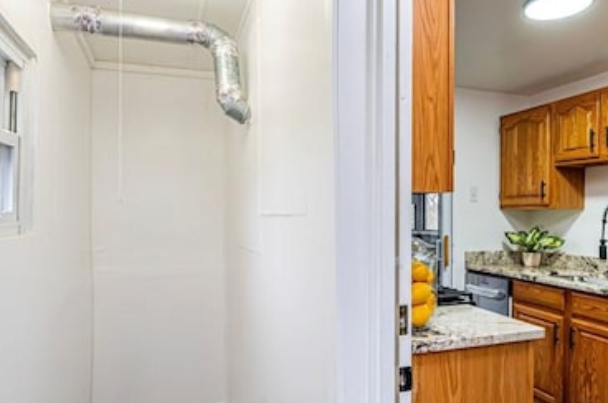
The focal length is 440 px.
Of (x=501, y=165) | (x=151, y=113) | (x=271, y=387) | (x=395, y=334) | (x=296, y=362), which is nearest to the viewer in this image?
(x=395, y=334)

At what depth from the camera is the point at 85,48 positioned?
8.90 ft

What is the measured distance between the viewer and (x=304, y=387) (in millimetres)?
1329

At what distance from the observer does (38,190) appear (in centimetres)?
187

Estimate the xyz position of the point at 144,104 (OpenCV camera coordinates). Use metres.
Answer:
(-1.04, -0.62, 3.06)

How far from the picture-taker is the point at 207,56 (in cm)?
293

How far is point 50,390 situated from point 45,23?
1.55 meters

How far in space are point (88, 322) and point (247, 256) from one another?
1.20 meters

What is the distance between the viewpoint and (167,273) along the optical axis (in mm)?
3059

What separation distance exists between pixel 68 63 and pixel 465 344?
229 cm

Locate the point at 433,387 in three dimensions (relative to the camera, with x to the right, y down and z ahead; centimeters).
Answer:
(41, 59, 135)

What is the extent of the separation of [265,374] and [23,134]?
4.43 ft

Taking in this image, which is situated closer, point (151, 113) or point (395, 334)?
point (395, 334)

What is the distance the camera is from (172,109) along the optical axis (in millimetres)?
3105

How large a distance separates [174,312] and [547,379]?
253cm

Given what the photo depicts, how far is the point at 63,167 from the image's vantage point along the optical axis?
2.27m

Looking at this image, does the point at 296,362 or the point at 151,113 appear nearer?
the point at 296,362

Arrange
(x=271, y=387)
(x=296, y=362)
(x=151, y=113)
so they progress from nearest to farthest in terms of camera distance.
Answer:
(x=296, y=362)
(x=271, y=387)
(x=151, y=113)

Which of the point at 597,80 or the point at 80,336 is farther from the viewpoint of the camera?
the point at 597,80

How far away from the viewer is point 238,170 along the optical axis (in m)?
2.61

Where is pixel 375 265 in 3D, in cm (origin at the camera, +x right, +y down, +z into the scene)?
(17, 16, 105)

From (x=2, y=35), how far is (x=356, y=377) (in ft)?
5.23

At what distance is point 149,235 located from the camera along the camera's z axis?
120 inches
